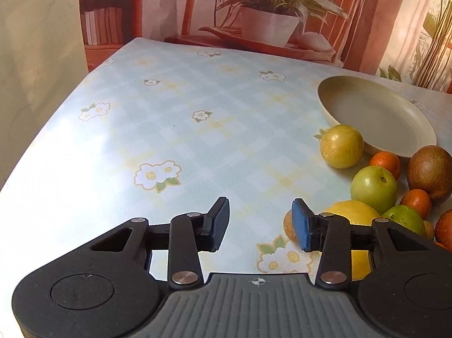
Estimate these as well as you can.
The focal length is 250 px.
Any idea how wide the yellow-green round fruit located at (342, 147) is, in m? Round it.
I'd put it at 0.05 m.
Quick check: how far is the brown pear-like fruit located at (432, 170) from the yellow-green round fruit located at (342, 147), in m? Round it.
0.10 m or so.
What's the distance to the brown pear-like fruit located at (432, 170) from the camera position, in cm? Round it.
The brown pear-like fruit located at (432, 170) sits about 21 cm away.
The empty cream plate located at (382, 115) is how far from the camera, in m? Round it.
Its depth is about 0.37 m.
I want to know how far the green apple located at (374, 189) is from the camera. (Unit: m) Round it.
Roughly 0.21 m.
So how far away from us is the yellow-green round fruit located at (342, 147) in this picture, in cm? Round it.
About 25 cm from the camera.
